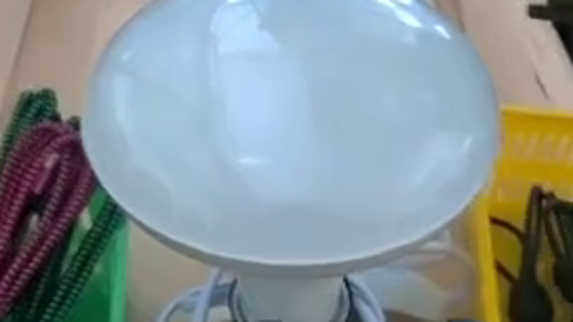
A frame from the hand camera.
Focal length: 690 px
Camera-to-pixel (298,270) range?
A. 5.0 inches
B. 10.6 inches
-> A. 5.0 inches
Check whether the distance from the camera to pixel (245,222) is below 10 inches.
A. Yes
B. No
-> A. Yes
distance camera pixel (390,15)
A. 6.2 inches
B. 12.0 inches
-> A. 6.2 inches
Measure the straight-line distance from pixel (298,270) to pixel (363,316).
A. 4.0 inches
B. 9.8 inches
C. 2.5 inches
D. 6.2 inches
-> A. 4.0 inches
